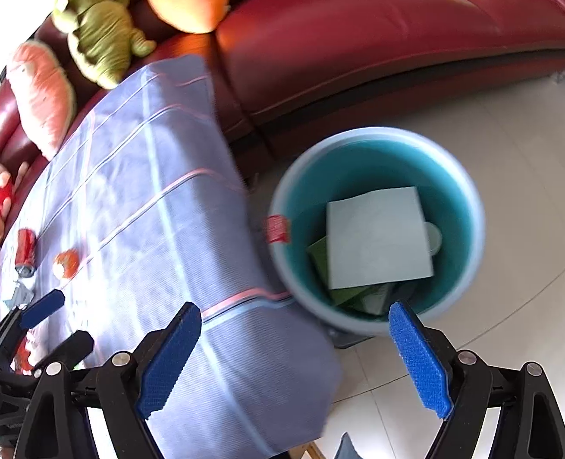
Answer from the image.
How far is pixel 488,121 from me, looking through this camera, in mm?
I'd estimate 671 mm.
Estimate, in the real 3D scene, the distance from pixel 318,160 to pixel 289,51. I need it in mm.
Around 303 mm, point to point.
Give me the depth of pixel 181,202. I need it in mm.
263 mm.
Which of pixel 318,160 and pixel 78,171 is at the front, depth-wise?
Pixel 318,160 is nearer.
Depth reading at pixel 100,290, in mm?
263 mm or so.
